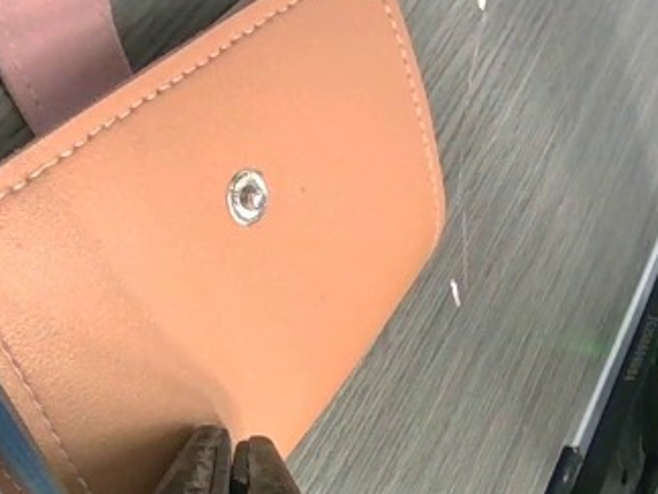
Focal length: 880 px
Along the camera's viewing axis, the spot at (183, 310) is 137mm out.
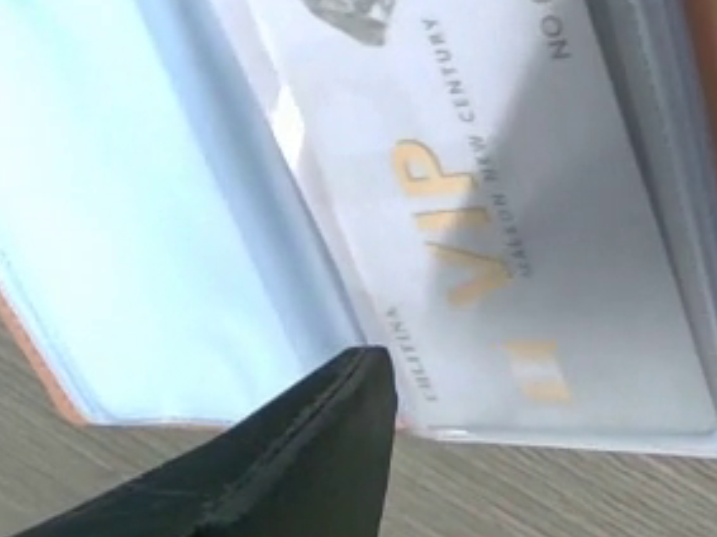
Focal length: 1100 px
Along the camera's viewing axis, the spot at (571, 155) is 136mm out.
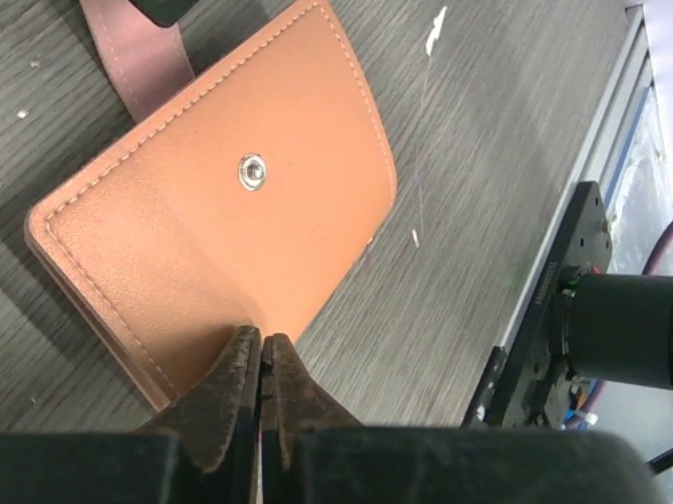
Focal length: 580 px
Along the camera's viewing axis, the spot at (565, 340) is 342mm out.
